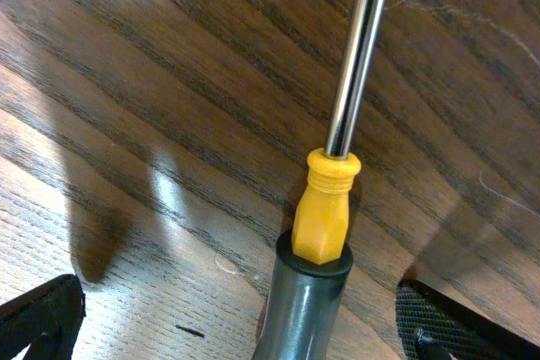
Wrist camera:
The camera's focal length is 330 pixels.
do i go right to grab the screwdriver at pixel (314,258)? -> Yes.
